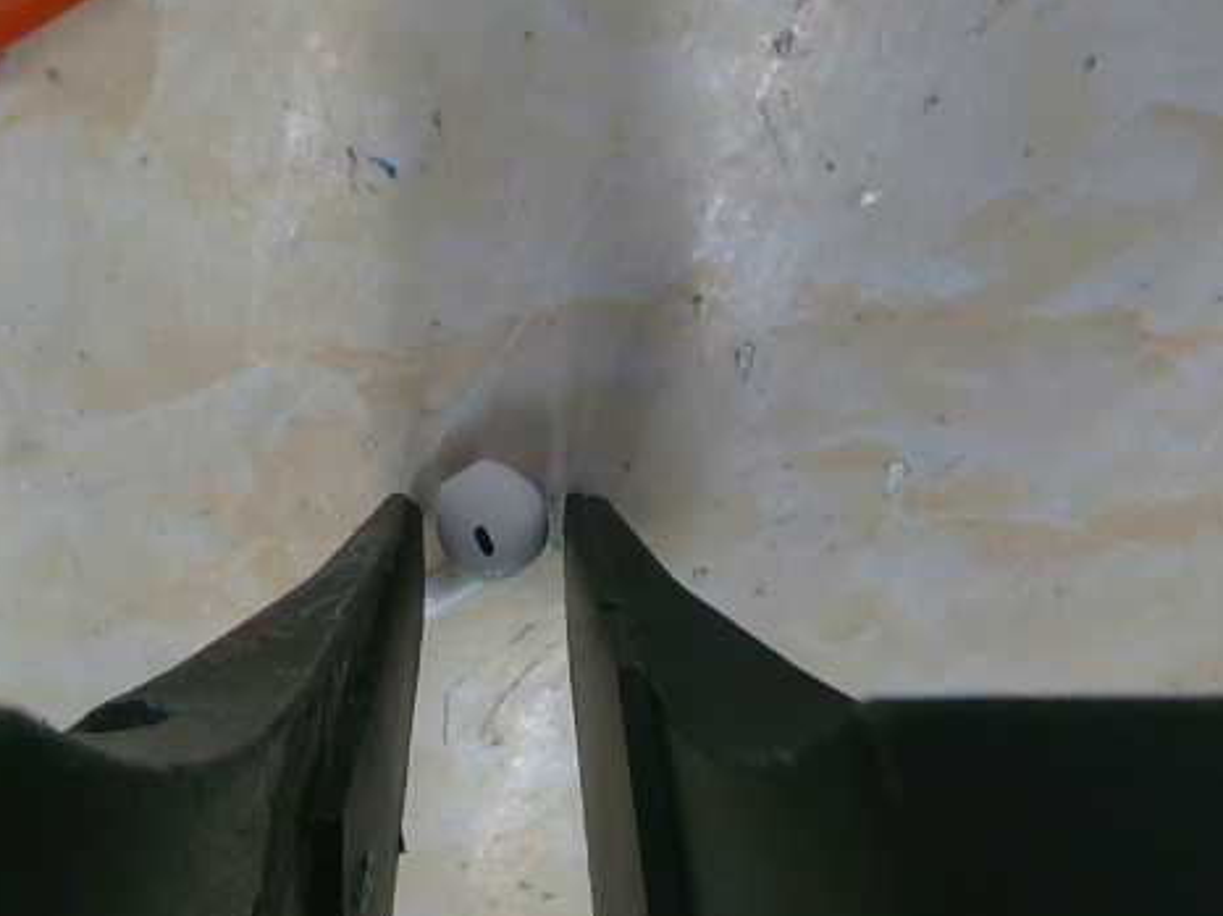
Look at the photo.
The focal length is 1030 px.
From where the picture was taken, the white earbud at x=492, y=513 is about 145 millimetres away.
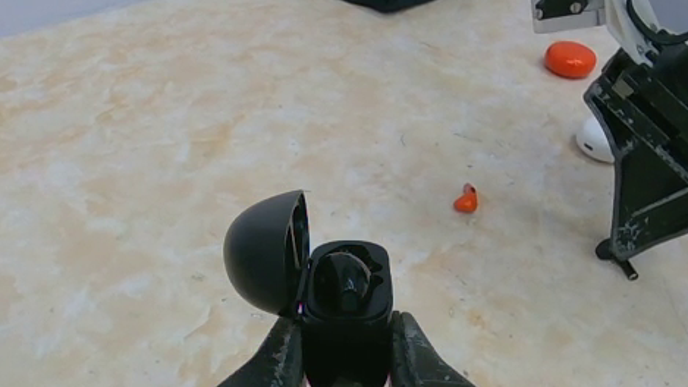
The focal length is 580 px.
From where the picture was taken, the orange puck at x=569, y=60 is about 550 millimetres away.
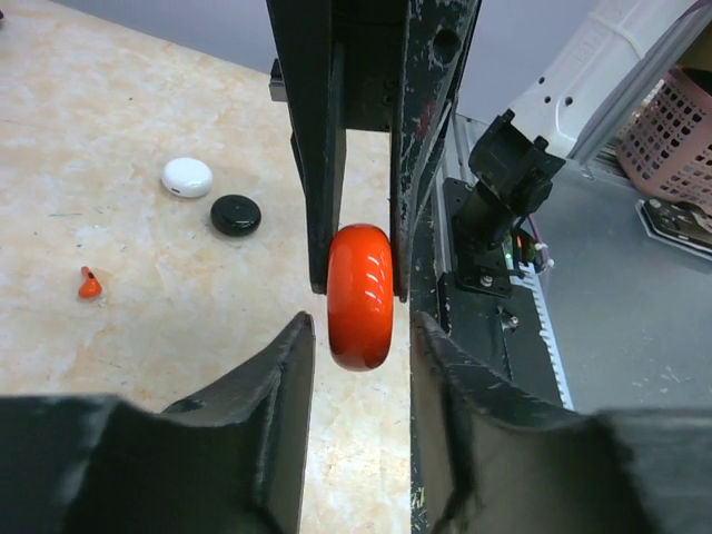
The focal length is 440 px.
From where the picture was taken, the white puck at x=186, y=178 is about 434 millimetres away.
